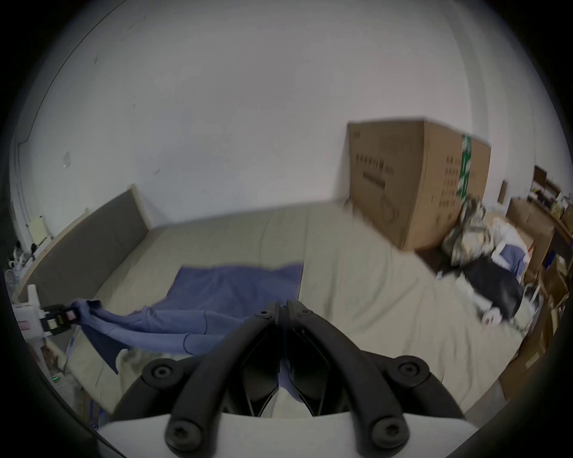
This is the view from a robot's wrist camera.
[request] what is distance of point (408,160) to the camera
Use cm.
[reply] Approx. 41.9 cm.
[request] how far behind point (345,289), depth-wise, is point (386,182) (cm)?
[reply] Approx. 13.8 cm.
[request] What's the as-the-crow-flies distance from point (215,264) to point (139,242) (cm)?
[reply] Approx. 74.2 cm.
